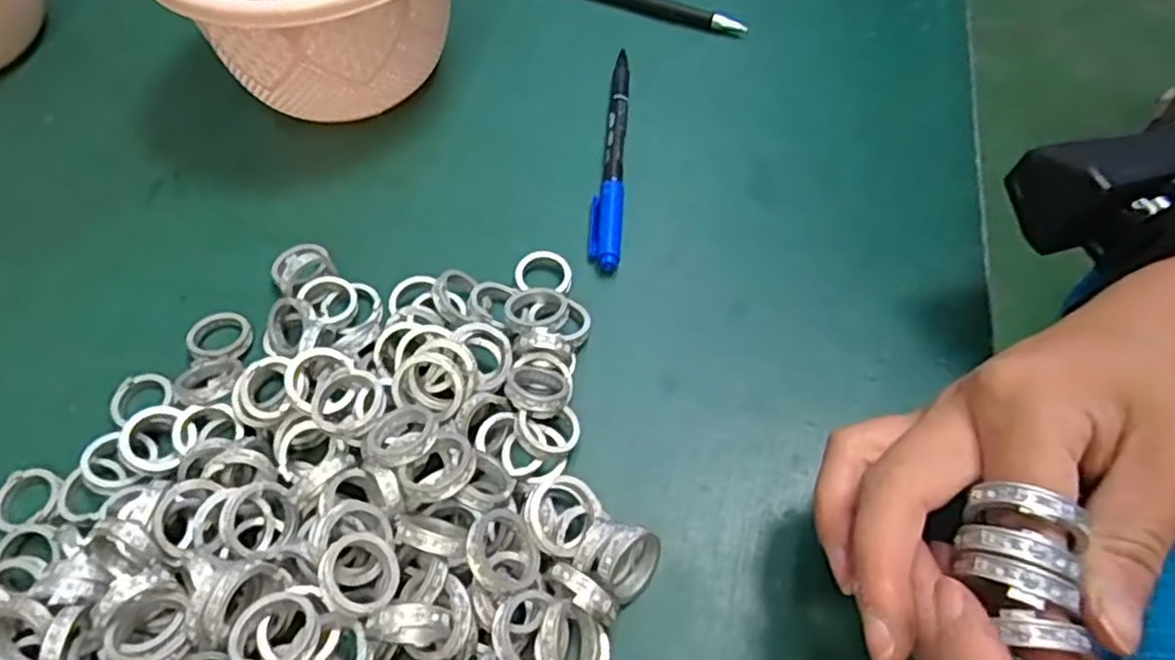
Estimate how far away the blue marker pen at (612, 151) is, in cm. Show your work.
Edges: (619, 51), (604, 276)
True size across the view ≈ 10.8 cm
Size in the image = √((619 - 604)² + (276 - 51)²) = 225 px
Focal length ≈ 730 px
Depth = focal length · true size / size in the image = 730 · 10.8 / 225 = 35.0 cm
